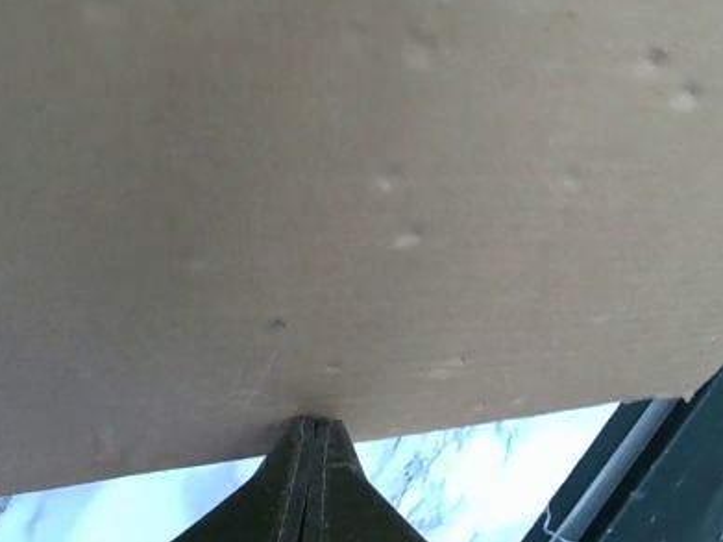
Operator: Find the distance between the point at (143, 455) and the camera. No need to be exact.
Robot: About 14 cm.
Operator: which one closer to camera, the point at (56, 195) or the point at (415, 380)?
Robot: The point at (56, 195).
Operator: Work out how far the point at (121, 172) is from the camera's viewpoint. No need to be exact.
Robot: About 9 cm.
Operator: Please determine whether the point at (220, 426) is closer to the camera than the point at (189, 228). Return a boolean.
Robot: False
